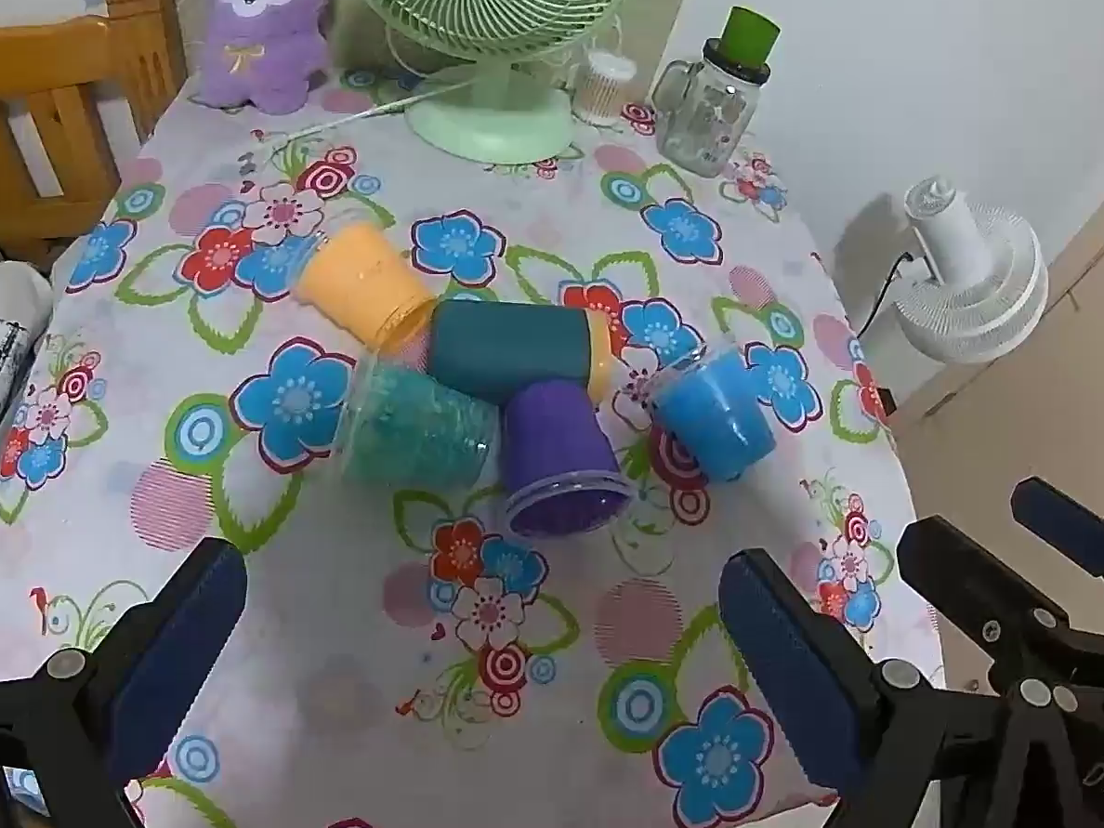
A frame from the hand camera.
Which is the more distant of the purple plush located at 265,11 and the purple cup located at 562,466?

The purple plush

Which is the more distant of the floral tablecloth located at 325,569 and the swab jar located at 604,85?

The swab jar

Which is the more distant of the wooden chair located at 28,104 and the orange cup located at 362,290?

The wooden chair

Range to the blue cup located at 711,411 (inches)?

13.3 inches

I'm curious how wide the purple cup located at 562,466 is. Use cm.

6.2 centimetres

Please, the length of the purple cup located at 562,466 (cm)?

9.3 centimetres

